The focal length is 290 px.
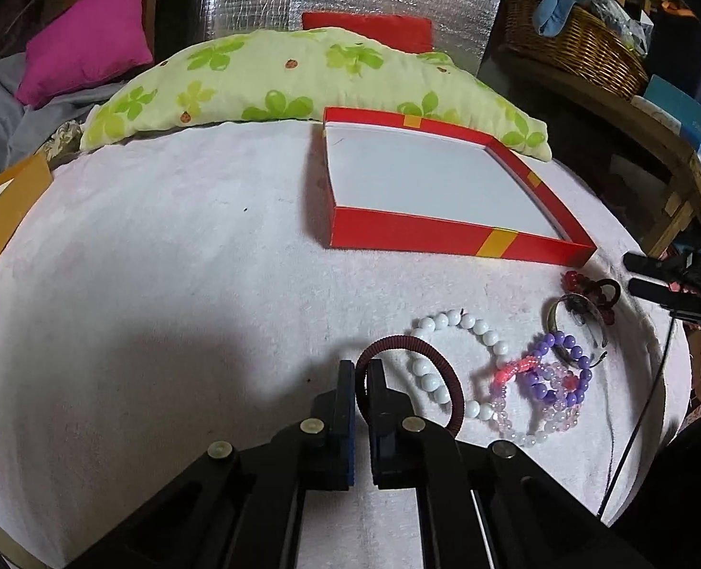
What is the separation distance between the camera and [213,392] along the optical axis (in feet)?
0.412

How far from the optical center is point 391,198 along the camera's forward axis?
0.245 meters

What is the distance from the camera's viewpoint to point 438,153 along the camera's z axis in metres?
0.338

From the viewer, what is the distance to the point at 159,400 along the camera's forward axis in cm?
11.6

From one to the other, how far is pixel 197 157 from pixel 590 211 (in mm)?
605

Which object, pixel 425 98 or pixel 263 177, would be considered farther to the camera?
pixel 425 98

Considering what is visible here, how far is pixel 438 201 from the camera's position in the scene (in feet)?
0.829

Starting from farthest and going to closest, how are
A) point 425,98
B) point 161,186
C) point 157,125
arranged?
point 425,98 → point 157,125 → point 161,186

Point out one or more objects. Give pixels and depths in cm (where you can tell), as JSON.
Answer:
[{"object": "purple bead bracelet", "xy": [557, 371]}, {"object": "dark maroon hair band", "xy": [432, 371]}, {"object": "wicker basket", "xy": [571, 47]}, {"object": "green flowered pillow", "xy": [284, 85], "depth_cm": 34.3}, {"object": "red tray", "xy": [451, 238], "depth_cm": 19.4}, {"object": "orange box", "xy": [3, 204]}]

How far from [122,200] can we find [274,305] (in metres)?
0.209

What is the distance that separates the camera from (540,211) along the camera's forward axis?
294 mm

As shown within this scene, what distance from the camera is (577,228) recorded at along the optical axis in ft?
0.794

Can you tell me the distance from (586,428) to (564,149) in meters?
1.107

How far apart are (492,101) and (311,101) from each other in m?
0.325

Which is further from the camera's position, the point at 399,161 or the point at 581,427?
the point at 399,161

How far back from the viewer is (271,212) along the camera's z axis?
0.222m

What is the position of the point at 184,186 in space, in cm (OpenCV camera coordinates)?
(-15.6, -9.3, 23.4)

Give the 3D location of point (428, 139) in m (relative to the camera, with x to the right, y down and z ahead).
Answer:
(0.109, -0.205, 0.368)
